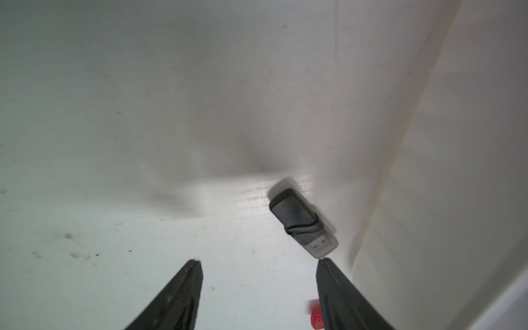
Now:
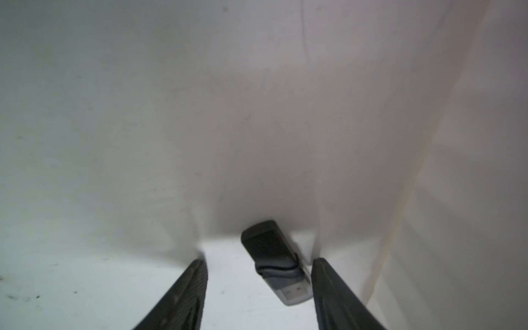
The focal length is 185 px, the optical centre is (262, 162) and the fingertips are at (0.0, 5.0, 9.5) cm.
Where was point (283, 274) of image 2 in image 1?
[308, 230]
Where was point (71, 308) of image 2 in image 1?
[123, 267]
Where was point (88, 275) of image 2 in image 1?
[144, 234]
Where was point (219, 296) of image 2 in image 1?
[250, 256]
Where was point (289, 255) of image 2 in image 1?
[310, 214]
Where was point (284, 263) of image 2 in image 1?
[306, 220]
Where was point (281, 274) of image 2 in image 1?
[307, 230]
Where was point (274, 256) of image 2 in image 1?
[298, 216]
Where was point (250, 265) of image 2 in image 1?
[279, 226]
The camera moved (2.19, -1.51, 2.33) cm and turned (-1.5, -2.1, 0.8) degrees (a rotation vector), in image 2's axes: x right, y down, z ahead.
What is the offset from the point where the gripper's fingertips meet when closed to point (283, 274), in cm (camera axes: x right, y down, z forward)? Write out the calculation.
Match in image 1: (308, 230)
Lens distortion: small
Corrected for the turn = (308, 230) rotated by (1.5, 2.1, -0.8) degrees = (316, 225)
Parallax in y = 225 - 274 = -49 px
Pixels from centre = 225 - 162 = 63 px
Depth = (focal length * move down - pixels from centre * move ahead) / parallax = (185 * (-1.51) - 63 * 2.33) / (-49) = (-279.35 - 146.79) / (-49) = -426.14 / (-49) = 8.7 cm
Right of the camera ≈ 1.0 cm
Down from the camera ≈ 4.9 cm
From the fingertips = (right, down, depth) - fingertips = (1.0, 4.9, 8.7) - (0.0, 5.0, 9.5) = (1.0, -0.1, -0.8) cm
Between the fingers? yes
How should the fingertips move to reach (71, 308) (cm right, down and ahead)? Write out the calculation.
Match in image 1: (123, 267)
Lens distortion: small
Corrected for the turn = (123, 267) rotated by (1.5, 2.1, -0.8) degrees = (137, 260)
Parallax in x = 137 - 71 = 66 px
Pixels from centre = 137 - 262 = -125 px
Depth = (focal length * move right - pixels from centre * move ahead) / parallax = (185 * 2.19 - (-125) * 2.33) / 66 = (405.15 - (-291.25)) / 66 = 696.4 / 66 = 10.6 cm
Right of the camera ≈ -11.0 cm
Down from the camera ≈ 7.9 cm
From the fingertips = (right, down, depth) - fingertips = (-11.0, 7.9, 10.6) - (0.0, 5.0, 9.5) = (-11.0, 2.9, 1.1) cm
Between the fingers? no
